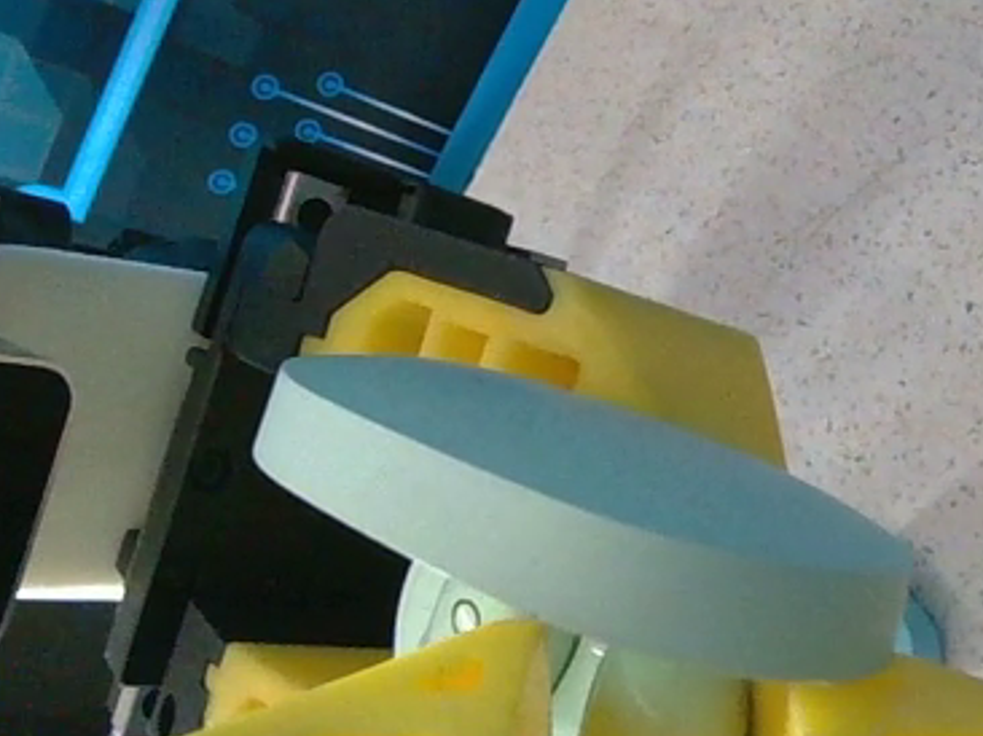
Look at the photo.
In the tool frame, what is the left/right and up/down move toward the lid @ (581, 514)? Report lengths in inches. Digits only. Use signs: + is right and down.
(-0.2, -1.0)
